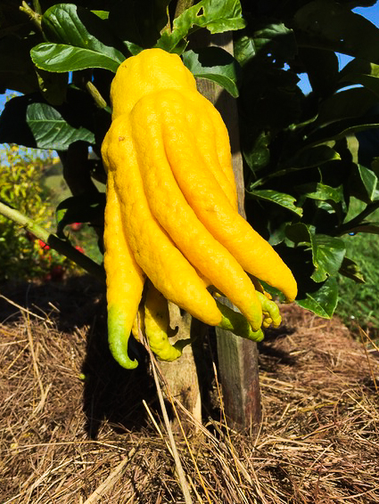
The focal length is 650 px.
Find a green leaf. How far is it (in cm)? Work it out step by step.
Location: (70, 58)
Endpoints: (30, 54), (119, 63)
Span in the image = sqrt((119 - 30)^2 + (63 - 54)^2) = 89 px
True span: about 6.2 cm
Distance = focal length * true span / span in the image = 650 * 6.2 / 89 = 45.3 cm
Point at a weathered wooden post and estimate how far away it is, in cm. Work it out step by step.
Location: (227, 343)
Endpoints: (219, 36), (230, 426)
Span in the image = sqrt((230 - 219)^2 + (426 - 36)^2) = 390 px
True span: about 37.7 cm
Distance = focal length * true span / span in the image = 650 * 37.7 / 390 = 62.8 cm
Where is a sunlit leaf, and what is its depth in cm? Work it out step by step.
Location: (214, 67)
Endpoints: (185, 51), (237, 80)
Span in the image = sqrt((237 - 185)^2 + (80 - 51)^2) = 60 px
True span: about 4.5 cm
Distance = focal length * true span / span in the image = 650 * 4.5 / 60 = 48.8 cm
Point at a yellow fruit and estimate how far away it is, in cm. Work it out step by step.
Location: (184, 214)
Endpoints: (132, 110), (253, 329)
Span in the image = sqrt((253 - 132)^2 + (329 - 110)^2) = 250 px
True span: about 14.8 cm
Distance = focal length * true span / span in the image = 650 * 14.8 / 250 = 38.5 cm
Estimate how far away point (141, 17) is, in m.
0.458
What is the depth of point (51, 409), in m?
0.717
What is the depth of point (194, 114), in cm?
40.6
